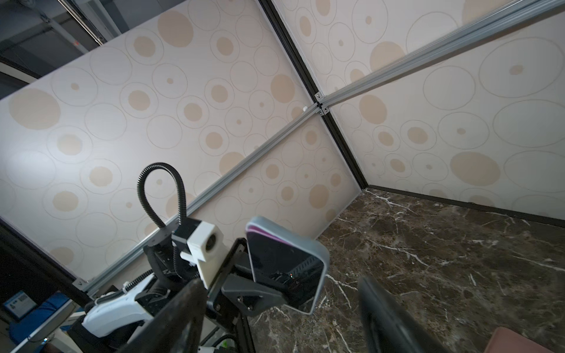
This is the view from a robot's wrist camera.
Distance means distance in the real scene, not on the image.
**What distance separates the point at (252, 198) from the point at (346, 110)? No need to be exact.**
20 in

**Can you tell how far the point at (500, 245) is from the camera? No need to be exact.**
18 in

**Range to the point at (234, 181)? No need to be exact.**
30 in

